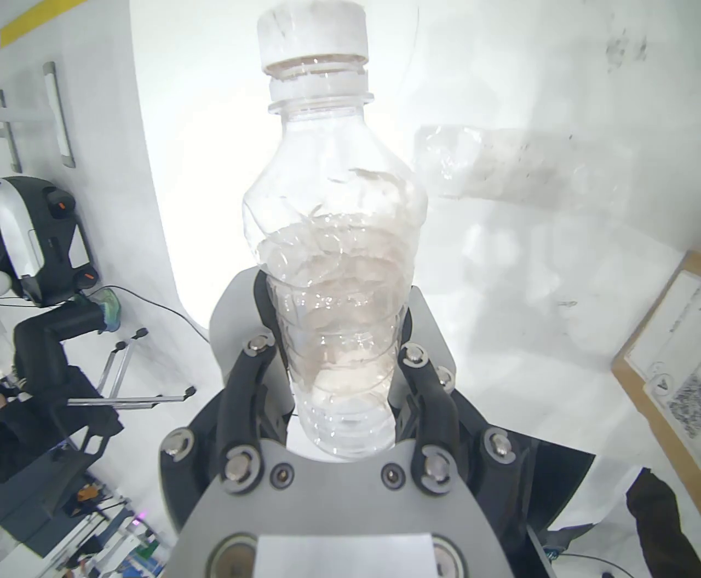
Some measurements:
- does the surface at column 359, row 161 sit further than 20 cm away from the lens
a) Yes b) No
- b) No
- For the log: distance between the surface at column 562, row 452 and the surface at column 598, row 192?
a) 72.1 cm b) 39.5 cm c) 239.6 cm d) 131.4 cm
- a) 72.1 cm
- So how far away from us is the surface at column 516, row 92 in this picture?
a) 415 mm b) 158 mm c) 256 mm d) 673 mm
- b) 158 mm
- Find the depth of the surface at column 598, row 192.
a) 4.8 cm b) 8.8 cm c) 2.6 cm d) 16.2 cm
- d) 16.2 cm
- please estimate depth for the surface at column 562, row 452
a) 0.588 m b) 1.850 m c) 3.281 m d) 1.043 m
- a) 0.588 m
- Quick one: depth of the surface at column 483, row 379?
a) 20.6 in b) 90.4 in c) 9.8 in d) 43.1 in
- c) 9.8 in
